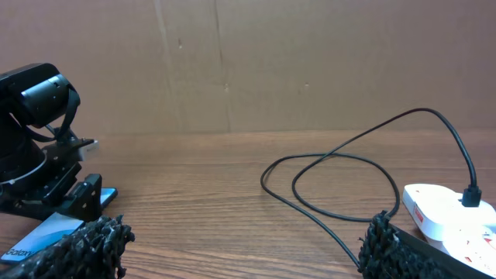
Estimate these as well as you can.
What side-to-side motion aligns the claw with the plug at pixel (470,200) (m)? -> 0.232 m right.
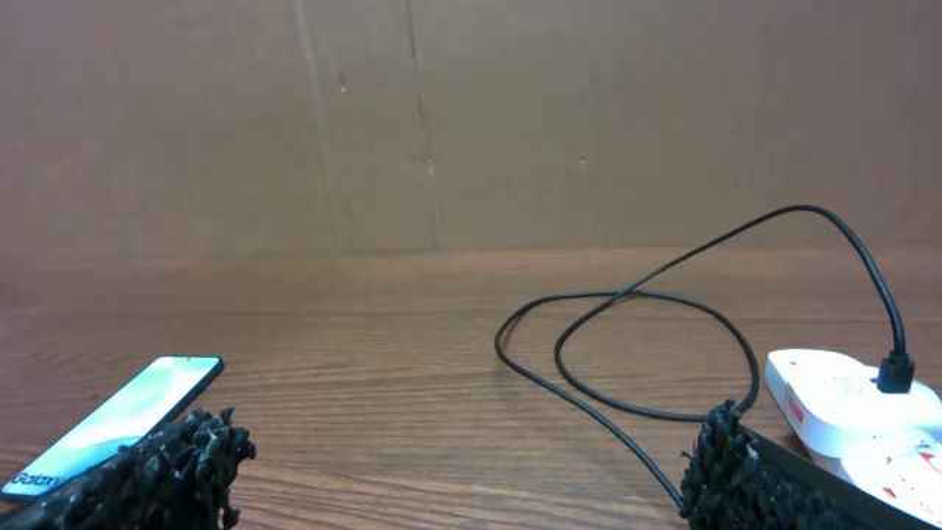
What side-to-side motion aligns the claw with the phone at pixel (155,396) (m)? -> 0.271 m left.
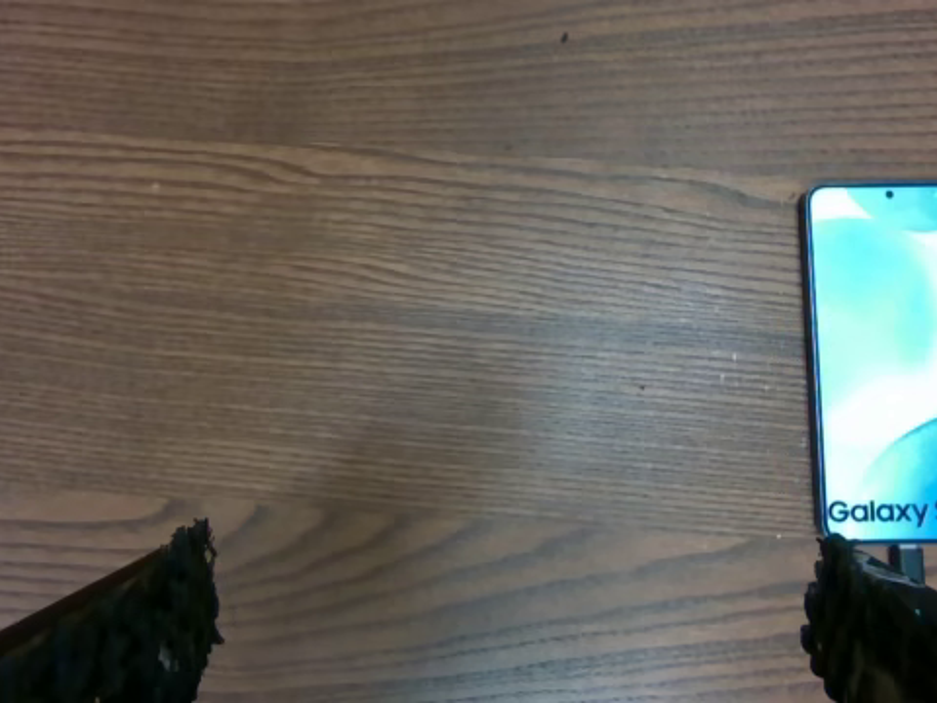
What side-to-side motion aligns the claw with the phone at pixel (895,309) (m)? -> 0.165 m right.
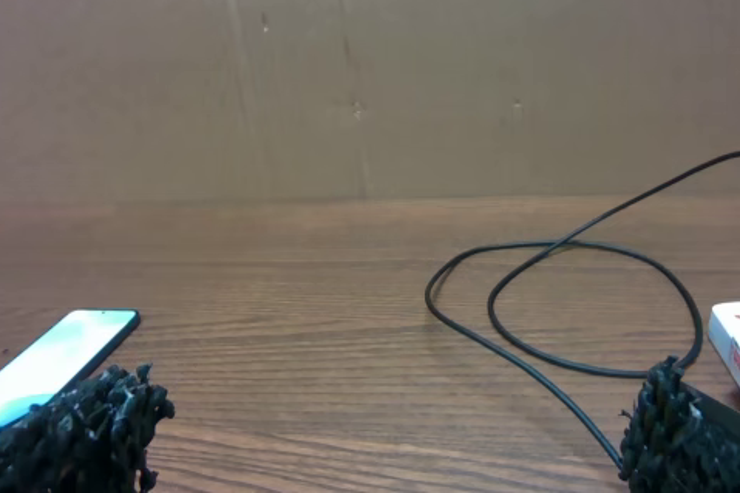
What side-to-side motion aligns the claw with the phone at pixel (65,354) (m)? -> 0.273 m left.
